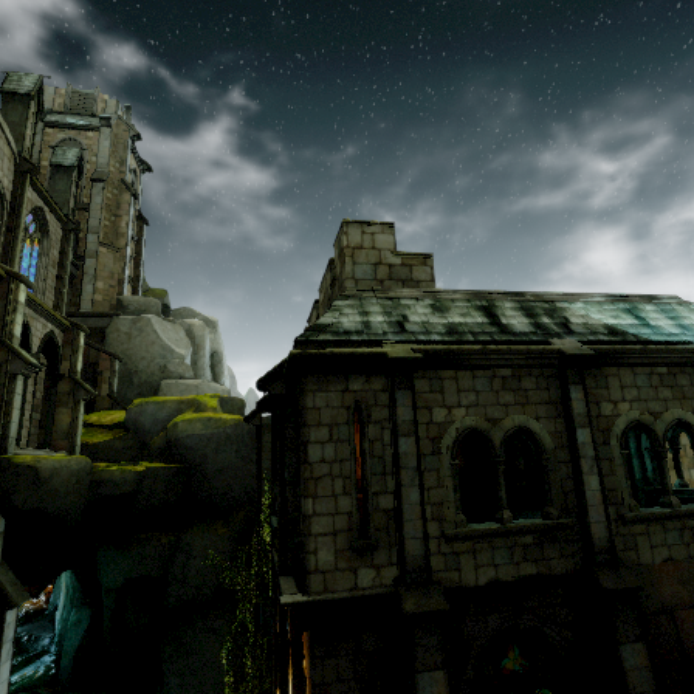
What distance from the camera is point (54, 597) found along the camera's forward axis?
25875 millimetres

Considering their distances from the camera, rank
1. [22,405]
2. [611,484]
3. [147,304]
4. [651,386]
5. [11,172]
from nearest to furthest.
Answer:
[611,484] < [651,386] < [22,405] < [11,172] < [147,304]

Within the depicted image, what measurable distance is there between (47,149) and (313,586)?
35792 millimetres

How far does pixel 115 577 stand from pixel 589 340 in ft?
62.5

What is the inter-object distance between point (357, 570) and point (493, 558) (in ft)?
8.36

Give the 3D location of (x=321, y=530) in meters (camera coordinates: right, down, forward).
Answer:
(-0.42, 3.24, 8.93)

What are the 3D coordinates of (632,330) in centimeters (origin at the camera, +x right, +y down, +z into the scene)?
(678, -38, 1135)

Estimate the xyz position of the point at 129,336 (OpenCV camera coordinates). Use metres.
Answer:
(-12.82, -0.63, 30.21)

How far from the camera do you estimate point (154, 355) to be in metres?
30.2

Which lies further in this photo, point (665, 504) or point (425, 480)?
point (665, 504)

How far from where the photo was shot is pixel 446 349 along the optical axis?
972cm

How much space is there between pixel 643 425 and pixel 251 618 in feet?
45.7

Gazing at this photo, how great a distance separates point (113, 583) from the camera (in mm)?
19812

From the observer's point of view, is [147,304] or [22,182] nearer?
[22,182]

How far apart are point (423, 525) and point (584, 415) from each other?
406 cm

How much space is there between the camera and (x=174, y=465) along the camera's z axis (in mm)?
21271

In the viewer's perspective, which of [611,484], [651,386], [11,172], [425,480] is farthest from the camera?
[11,172]

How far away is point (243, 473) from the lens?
2125 centimetres

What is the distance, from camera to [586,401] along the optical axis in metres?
10.1

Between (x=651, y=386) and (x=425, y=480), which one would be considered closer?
(x=425, y=480)

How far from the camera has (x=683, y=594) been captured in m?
9.58

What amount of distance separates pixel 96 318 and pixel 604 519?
29877 mm

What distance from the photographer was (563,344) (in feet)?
33.9
